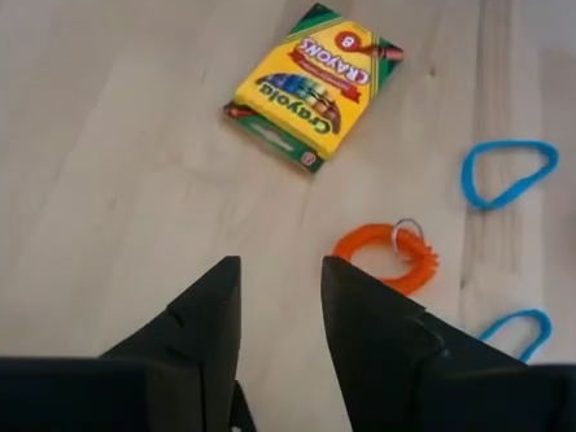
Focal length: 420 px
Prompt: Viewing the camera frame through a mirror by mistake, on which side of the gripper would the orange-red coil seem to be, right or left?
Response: left

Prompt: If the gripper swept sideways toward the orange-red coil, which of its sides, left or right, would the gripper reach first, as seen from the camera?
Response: left

